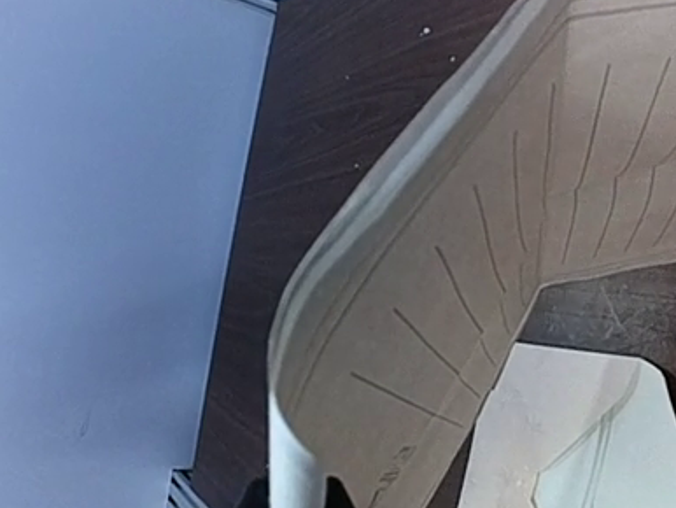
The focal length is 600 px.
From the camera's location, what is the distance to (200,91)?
0.82 metres

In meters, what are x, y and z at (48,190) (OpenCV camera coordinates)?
(-0.375, -0.077, 0.704)

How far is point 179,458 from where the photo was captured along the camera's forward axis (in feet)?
2.63

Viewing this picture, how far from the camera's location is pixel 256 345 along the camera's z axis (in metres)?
0.66

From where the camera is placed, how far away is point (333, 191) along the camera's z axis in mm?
583

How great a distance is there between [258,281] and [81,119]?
325mm

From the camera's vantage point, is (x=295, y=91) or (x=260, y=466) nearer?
(x=260, y=466)

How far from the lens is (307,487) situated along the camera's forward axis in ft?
0.24

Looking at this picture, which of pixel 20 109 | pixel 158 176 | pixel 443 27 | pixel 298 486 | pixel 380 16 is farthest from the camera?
pixel 158 176

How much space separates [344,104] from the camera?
59.8cm

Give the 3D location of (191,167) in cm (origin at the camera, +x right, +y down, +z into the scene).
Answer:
(-20.5, -12.0, 80.9)

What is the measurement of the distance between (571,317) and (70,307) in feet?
2.04

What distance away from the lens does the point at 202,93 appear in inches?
32.17

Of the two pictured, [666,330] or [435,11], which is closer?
[666,330]

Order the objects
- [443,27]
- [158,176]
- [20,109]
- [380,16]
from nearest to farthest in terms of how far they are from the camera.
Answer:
1. [443,27]
2. [380,16]
3. [20,109]
4. [158,176]

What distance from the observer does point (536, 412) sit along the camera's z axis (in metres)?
0.33

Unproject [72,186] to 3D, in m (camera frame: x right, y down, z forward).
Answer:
(-0.347, -0.084, 0.722)

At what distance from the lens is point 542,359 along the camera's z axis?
1.115ft

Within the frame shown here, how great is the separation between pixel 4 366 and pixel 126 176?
306 millimetres

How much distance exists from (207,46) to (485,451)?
693 millimetres

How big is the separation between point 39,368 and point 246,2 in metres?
0.61

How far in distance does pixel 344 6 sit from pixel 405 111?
212mm

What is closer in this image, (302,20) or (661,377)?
(661,377)
